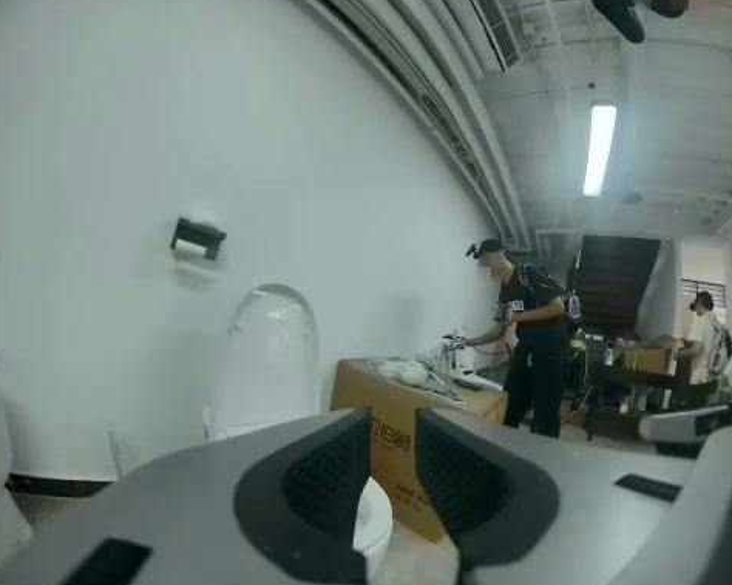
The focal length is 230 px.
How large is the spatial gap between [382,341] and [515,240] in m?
3.119

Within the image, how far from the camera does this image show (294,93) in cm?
91.4

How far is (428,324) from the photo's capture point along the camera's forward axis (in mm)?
1951

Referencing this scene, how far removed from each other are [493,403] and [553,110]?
2284 mm

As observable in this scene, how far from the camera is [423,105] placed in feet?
4.964

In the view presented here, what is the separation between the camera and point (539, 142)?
1666mm

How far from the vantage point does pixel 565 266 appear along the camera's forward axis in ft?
11.513

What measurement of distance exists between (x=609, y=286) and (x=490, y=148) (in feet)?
11.136

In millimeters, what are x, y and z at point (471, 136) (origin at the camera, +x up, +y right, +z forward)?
(1290, 833, 1584)

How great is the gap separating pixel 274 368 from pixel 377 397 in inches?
20.25

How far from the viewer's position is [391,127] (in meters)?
1.404

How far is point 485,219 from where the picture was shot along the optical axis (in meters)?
2.854

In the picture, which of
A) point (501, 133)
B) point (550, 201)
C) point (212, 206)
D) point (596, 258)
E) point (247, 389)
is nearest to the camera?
point (247, 389)

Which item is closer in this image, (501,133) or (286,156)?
(286,156)

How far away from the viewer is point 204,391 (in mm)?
796

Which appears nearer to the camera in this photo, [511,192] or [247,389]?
[247,389]

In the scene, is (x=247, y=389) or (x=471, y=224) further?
(x=471, y=224)

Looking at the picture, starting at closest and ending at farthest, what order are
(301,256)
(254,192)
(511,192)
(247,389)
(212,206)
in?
(247,389)
(212,206)
(254,192)
(301,256)
(511,192)

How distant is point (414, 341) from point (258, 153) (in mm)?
1599

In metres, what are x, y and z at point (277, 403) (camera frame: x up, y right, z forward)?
(-0.391, -0.321, 0.764)

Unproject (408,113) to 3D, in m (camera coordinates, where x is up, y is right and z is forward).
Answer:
(1.381, 0.295, 1.520)

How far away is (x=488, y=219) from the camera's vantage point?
292.1 centimetres

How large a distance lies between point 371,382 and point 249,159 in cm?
112.7
